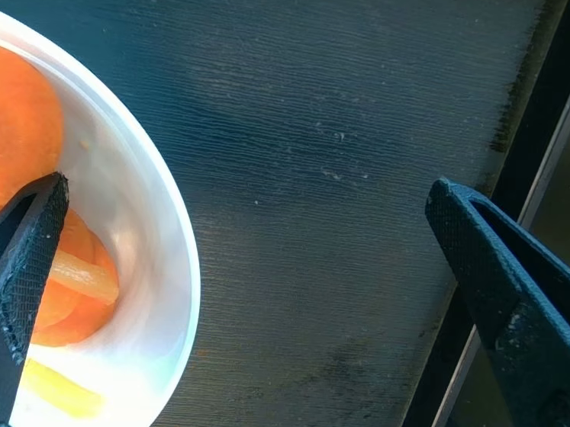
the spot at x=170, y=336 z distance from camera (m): 0.106
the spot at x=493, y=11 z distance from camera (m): 0.140
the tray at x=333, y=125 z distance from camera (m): 0.141
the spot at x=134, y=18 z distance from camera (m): 0.117
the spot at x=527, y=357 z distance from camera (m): 0.088
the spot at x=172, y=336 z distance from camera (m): 0.106
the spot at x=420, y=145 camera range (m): 0.150
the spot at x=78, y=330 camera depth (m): 0.127
